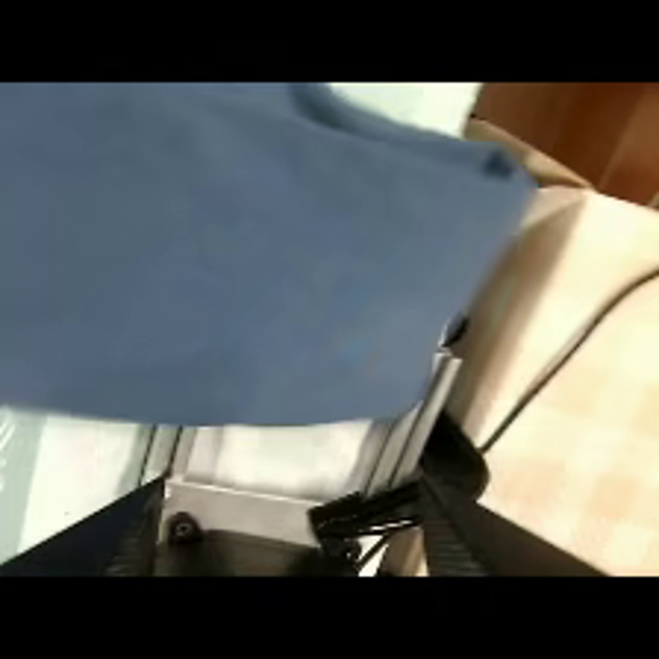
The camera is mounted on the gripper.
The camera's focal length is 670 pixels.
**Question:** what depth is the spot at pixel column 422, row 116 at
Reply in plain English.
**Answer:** Depth: 374 millimetres.

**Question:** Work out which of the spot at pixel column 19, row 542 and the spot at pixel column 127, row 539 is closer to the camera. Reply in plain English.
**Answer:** That would be the spot at pixel column 127, row 539.

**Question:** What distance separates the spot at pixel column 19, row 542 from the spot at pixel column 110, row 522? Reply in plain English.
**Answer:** That's roughly 296 millimetres.

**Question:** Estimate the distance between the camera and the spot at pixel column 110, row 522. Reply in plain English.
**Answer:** I'd estimate 158 millimetres.

